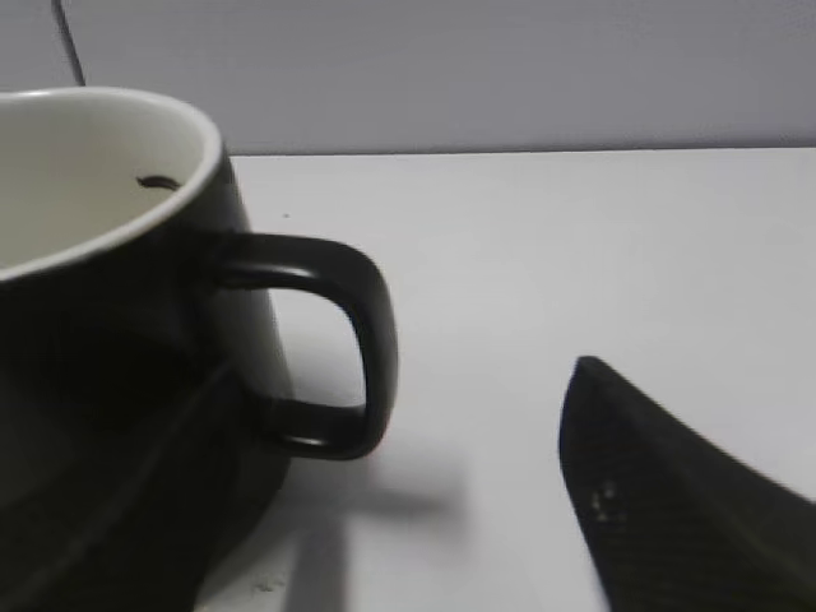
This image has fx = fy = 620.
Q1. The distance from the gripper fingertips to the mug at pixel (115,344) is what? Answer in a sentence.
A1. The straight-line distance between the gripper tips and the mug at pixel (115,344) is 53 millimeters.

